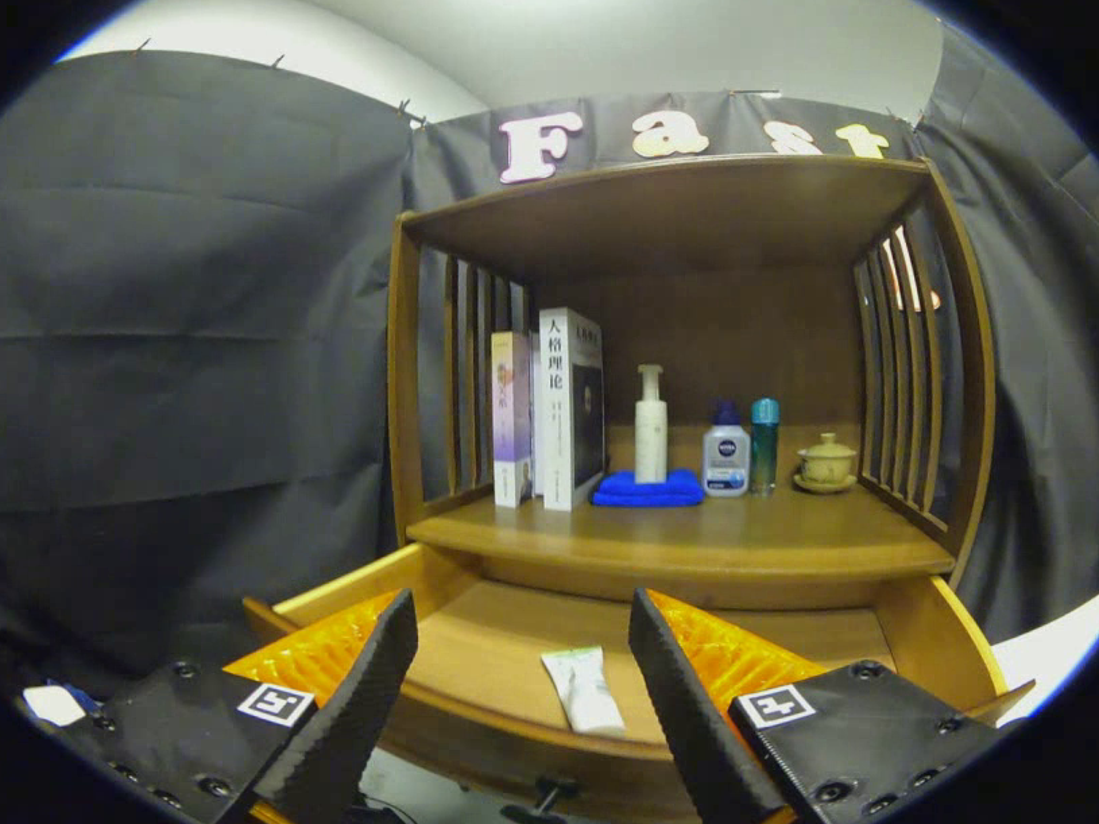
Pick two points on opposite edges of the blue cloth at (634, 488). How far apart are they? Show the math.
Actual size ~ 13.2 cm
Edges: (596, 488), (701, 488)
Size in pixels = 701 - 596 = 105 px
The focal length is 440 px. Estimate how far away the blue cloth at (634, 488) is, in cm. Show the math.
Depth = focal length * actual size / size in pixels = 440 * 13.2 / 105 = 55.3 cm
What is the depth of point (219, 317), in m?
0.736
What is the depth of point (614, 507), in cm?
52.3
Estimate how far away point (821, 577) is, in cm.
28.2
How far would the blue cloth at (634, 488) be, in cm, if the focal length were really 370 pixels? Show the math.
Depth = focal length * actual size / size in pixels = 370 * 13.2 / 105 = 46.5 cm
